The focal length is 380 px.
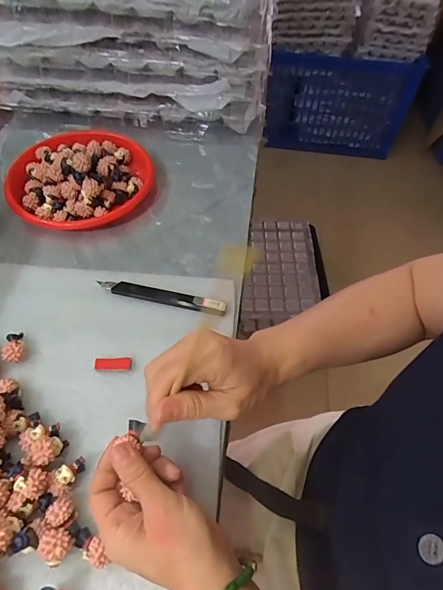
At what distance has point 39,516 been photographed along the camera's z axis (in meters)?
0.286

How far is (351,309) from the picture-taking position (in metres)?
0.345

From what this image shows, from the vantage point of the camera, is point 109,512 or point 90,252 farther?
point 90,252

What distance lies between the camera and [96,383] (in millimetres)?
355

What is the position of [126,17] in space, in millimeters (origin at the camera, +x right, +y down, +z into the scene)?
(-111, -325, 442)

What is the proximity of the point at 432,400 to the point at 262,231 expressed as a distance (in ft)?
3.674

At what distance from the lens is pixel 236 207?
49.0cm

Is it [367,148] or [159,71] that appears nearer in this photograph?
[159,71]

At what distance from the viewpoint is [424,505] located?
0.228m

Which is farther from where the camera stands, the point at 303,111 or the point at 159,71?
the point at 303,111

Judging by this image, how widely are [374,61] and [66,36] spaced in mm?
1492

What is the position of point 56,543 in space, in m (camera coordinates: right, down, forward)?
(-0.114, 0.172, 0.262)

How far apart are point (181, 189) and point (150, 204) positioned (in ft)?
0.170

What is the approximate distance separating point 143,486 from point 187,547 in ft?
0.151

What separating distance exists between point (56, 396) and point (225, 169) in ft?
1.193

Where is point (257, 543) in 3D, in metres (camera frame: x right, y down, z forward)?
(0.045, 0.315, 0.479)

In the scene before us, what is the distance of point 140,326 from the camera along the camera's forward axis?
38.8cm

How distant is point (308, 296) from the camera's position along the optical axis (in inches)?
47.51

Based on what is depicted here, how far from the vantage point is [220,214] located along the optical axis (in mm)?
485

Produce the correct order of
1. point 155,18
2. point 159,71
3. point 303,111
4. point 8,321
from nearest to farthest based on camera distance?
point 8,321 < point 155,18 < point 159,71 < point 303,111

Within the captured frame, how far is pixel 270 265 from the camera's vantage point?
1.274 metres

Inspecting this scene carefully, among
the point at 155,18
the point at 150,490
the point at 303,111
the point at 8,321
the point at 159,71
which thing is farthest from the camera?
the point at 303,111

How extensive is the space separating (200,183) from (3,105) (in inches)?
12.82
